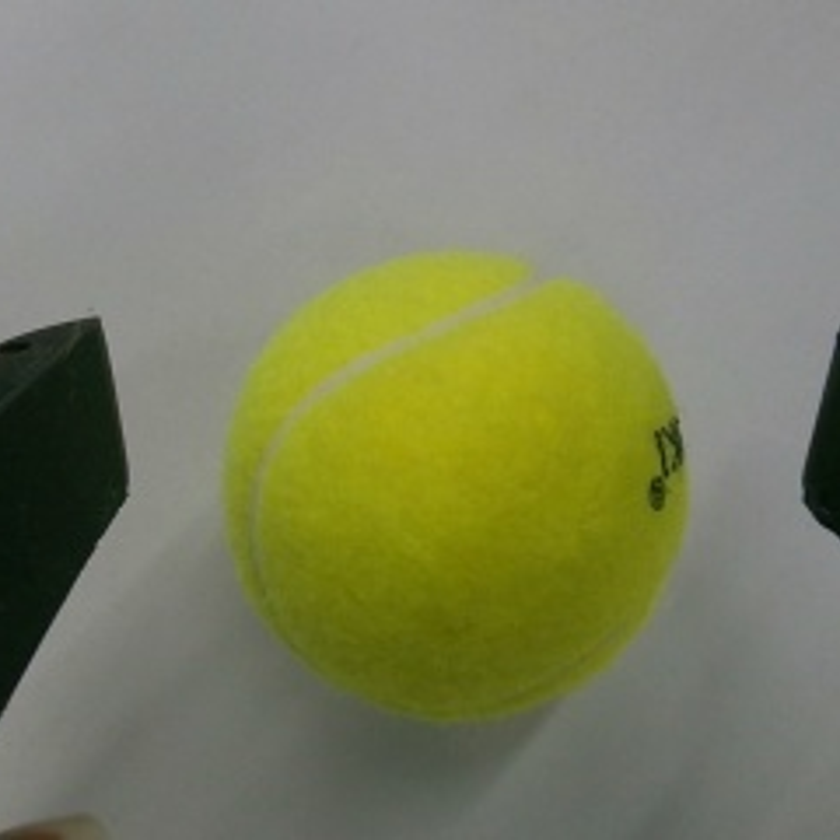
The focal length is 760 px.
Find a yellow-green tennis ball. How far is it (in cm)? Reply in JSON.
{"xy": [460, 491], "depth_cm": 8.1}
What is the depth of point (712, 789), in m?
0.14
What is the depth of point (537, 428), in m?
0.08
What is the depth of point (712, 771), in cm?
13.7
